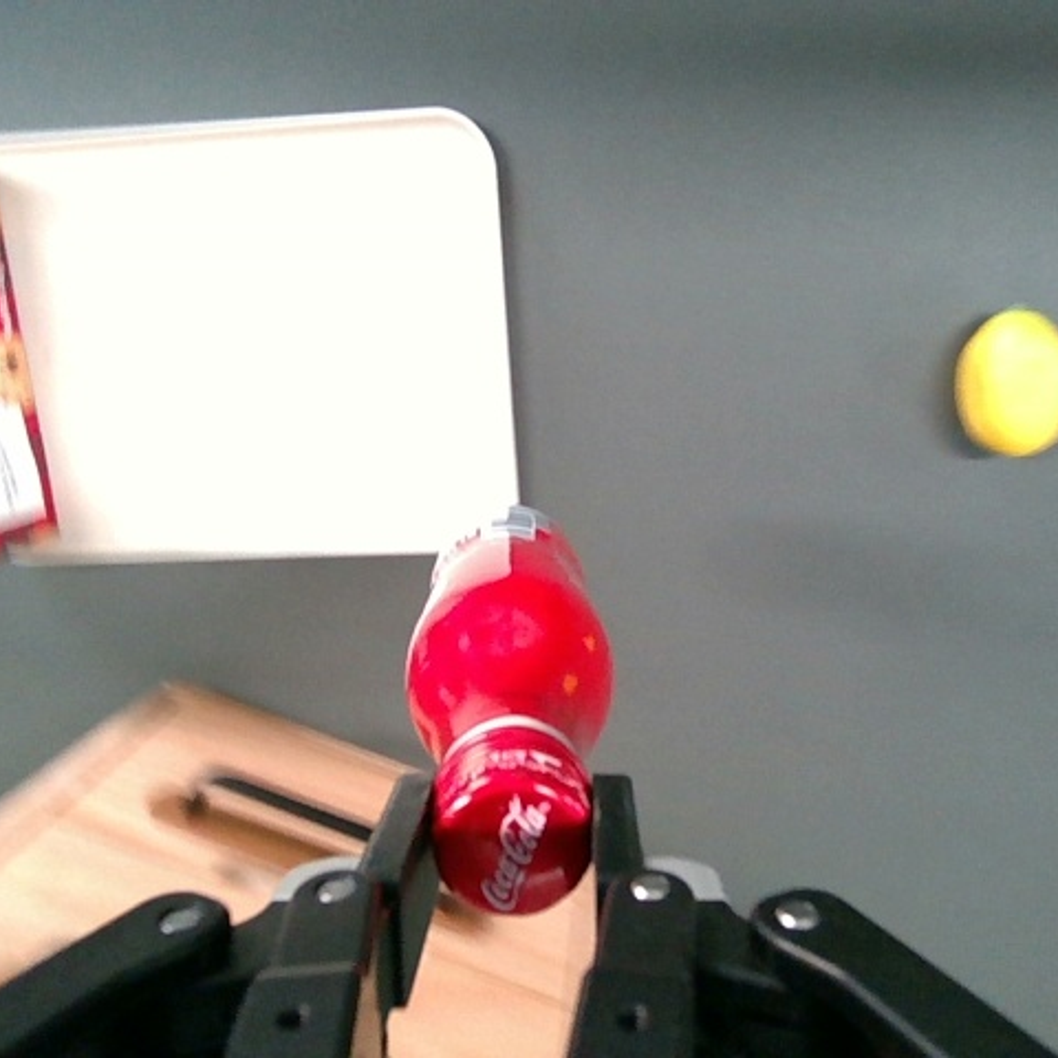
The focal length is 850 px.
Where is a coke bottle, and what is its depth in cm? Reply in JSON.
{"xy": [510, 662], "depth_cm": 17.3}
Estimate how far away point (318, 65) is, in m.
0.49
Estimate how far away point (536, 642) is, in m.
0.18
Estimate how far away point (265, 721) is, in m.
0.60
